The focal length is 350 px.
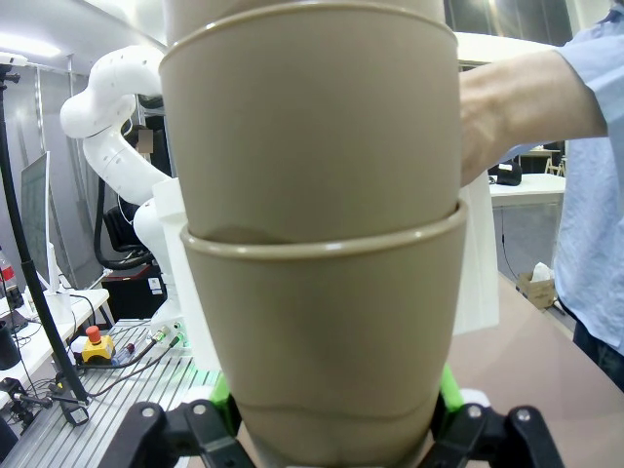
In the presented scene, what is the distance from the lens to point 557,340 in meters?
0.476

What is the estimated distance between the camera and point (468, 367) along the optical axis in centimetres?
47.3

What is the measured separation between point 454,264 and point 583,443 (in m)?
0.428

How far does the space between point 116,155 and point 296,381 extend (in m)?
0.813

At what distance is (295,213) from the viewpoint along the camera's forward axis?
0.062 m

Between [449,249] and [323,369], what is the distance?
38 mm

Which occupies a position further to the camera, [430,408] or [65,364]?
[65,364]

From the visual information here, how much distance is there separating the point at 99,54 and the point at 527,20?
7066mm

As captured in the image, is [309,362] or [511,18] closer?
[309,362]

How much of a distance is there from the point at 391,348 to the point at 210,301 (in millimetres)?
42

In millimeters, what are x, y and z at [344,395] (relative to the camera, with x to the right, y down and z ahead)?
(8, 35, 75)

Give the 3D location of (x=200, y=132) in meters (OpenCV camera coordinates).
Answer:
(-0.022, -0.022, 0.063)

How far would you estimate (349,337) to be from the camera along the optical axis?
2.72 inches

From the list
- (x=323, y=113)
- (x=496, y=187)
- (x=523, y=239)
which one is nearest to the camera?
(x=323, y=113)

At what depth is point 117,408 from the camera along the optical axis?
24.83 inches

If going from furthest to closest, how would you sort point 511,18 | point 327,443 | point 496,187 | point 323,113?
1. point 511,18
2. point 496,187
3. point 327,443
4. point 323,113

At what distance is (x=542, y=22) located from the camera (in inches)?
181.59

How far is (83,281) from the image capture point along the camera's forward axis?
361.0cm

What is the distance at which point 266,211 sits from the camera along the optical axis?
63 mm

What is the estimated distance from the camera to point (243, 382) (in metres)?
0.083

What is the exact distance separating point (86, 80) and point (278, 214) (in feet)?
16.930

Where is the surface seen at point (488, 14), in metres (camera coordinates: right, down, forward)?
(3.208, -4.193, 4.700)

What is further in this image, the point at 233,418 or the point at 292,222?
the point at 233,418
